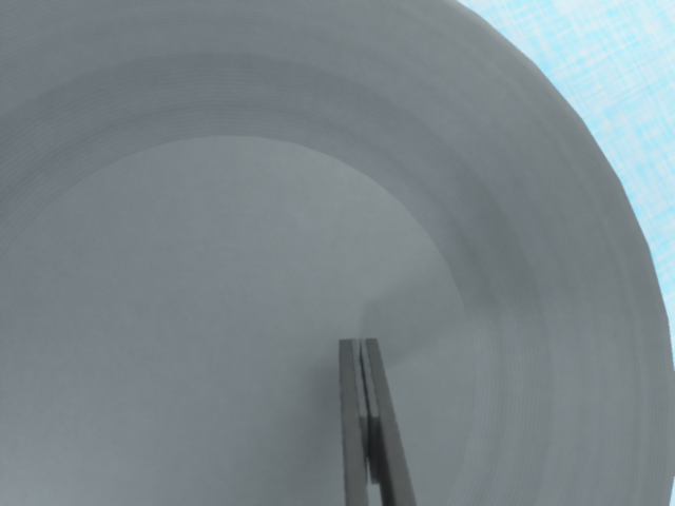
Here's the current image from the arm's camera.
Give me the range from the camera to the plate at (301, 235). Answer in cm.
approx. 13.4 centimeters

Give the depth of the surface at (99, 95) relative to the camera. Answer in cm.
approx. 12.2 centimeters

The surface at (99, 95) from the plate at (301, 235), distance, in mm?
approx. 68 millimeters

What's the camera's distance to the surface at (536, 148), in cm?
approx. 13.5 centimeters

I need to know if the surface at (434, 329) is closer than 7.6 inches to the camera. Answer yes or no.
yes

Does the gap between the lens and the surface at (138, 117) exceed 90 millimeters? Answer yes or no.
yes

